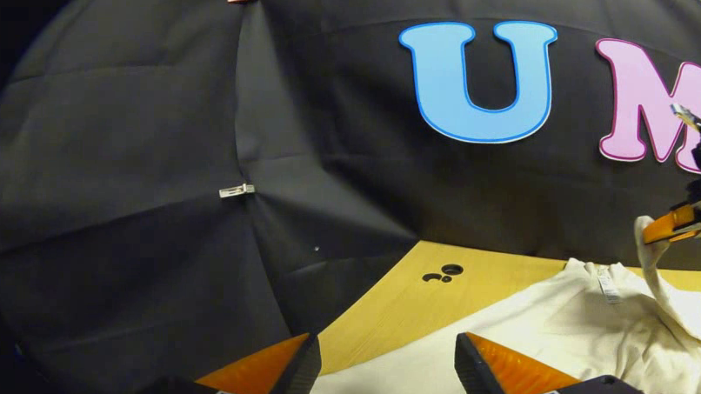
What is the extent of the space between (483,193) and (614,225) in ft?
1.138

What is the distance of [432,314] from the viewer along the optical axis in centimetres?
45.5

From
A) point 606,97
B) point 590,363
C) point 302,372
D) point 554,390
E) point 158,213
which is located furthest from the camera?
point 158,213

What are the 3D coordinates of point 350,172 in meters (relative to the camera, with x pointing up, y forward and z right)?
(0.075, 0.748, -0.002)

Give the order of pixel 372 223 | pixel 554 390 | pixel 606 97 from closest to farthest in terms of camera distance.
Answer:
pixel 554 390, pixel 606 97, pixel 372 223

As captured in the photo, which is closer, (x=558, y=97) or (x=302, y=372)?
(x=302, y=372)

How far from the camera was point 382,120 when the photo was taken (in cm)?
65.0

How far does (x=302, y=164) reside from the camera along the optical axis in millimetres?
752

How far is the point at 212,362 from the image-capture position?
53.3 centimetres

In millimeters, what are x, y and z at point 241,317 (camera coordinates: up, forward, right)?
(-346, 630, -299)

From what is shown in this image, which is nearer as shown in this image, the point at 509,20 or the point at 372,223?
the point at 509,20

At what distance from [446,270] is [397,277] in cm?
11.7

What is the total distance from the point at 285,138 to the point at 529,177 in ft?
2.020

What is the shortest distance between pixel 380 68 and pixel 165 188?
1.869ft

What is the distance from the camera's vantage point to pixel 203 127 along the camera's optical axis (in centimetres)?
59.0

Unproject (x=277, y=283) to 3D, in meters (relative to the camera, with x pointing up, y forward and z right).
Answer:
(-0.268, 0.723, -0.208)

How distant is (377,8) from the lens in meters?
0.517

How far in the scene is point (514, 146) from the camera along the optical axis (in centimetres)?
50.2

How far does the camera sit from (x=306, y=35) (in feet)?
2.082

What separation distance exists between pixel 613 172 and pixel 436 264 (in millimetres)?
486

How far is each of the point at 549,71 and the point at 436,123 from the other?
282 mm

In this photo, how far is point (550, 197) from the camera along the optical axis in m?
0.505

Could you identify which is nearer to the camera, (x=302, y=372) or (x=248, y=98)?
(x=302, y=372)
